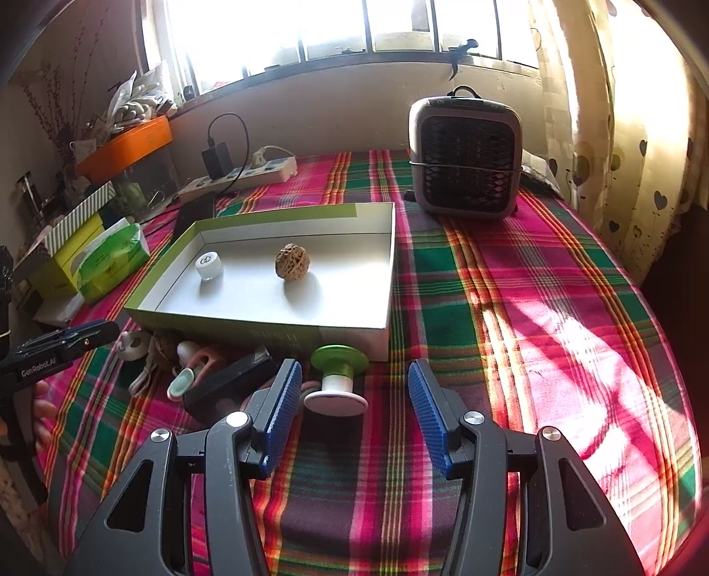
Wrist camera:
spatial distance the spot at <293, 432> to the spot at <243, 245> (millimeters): 220
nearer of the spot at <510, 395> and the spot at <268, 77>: spot at <510, 395>
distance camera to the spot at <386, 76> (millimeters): 413
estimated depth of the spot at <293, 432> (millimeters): 144
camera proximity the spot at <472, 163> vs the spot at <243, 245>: spot at <472, 163>
